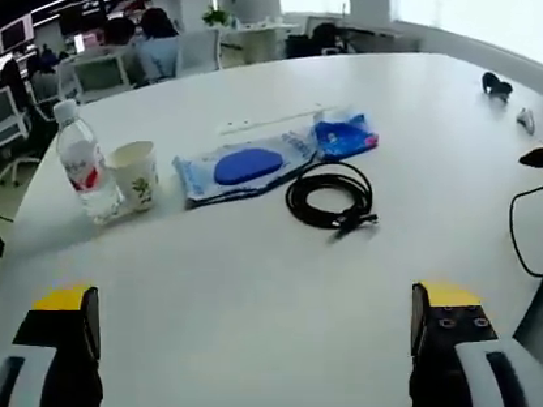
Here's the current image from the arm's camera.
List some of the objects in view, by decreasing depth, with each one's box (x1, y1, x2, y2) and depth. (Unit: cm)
- green potted plant: [202, 7, 231, 26]; 325.3 cm
- white office chair: [29, 73, 60, 121]; 216.4 cm
- white office chair: [175, 29, 221, 78]; 197.6 cm
- blue plastic packet: [313, 108, 379, 160]; 48.3 cm
- blue wet wipes pack: [172, 128, 317, 207]; 41.9 cm
- coiled black cable: [286, 162, 377, 237]; 37.1 cm
- paper cup: [107, 141, 158, 211]; 32.8 cm
- clear plastic water bottle: [54, 99, 121, 224]; 29.4 cm
- small white object: [52, 99, 78, 128]; 27.6 cm

